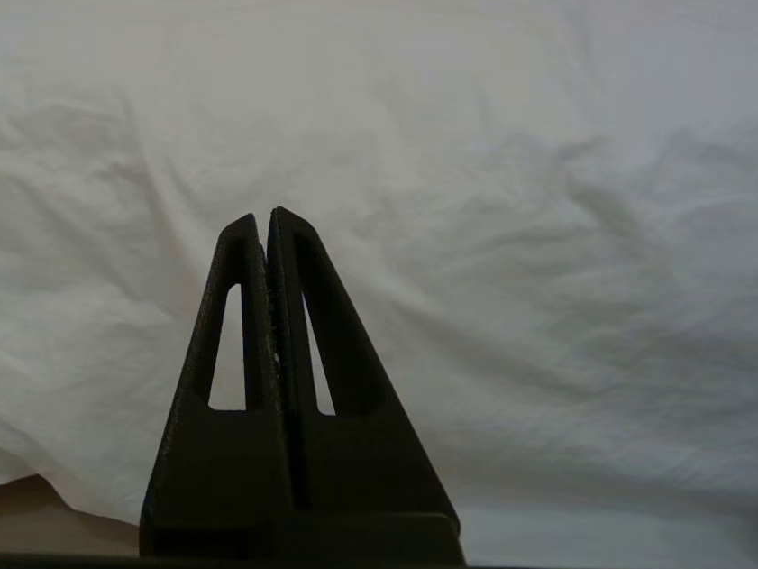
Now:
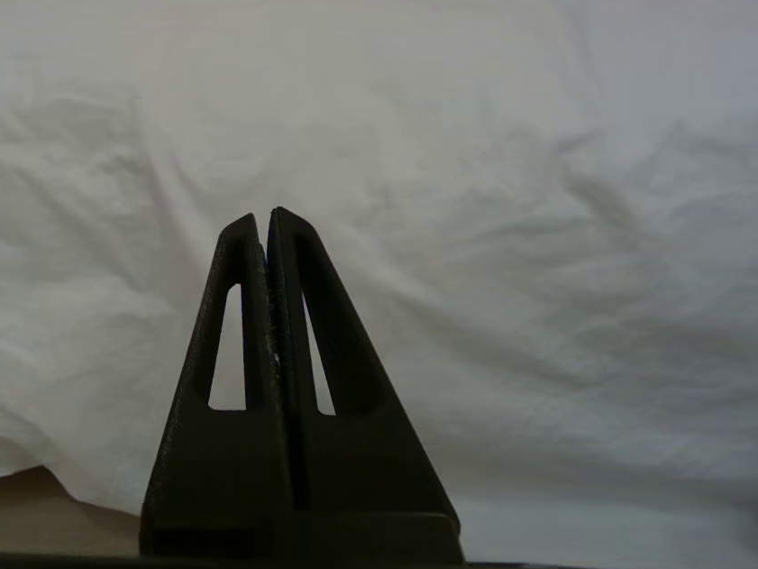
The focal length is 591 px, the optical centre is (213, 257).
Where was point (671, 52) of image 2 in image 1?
[676, 58]
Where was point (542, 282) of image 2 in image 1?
[545, 291]
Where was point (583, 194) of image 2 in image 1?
[587, 202]
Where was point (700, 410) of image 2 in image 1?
[705, 421]
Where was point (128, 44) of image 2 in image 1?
[124, 49]
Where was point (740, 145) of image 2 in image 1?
[746, 153]
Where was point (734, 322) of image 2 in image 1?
[740, 332]
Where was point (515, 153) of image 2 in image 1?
[517, 161]
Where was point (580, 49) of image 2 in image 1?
[583, 54]
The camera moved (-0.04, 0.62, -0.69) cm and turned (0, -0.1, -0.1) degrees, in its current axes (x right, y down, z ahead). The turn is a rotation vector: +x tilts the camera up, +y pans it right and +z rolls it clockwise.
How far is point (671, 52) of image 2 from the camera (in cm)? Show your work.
Match in image 1: (676, 58)
Lens distortion: small
Corrected for the turn = (676, 58) rotated by (0, 0.1, 0.1) degrees = (678, 59)
Shift in x = 678 - 671 = 7 px, too small to triangulate
Depth ~ 42.2 cm
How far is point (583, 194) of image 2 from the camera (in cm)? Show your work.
Match in image 1: (587, 202)
Lens distortion: small
Corrected for the turn = (587, 202) rotated by (0, 0.1, 0.1) degrees = (589, 203)
Shift in y = 203 - 194 = 9 px, too small to triangulate
Depth ~ 40.0 cm
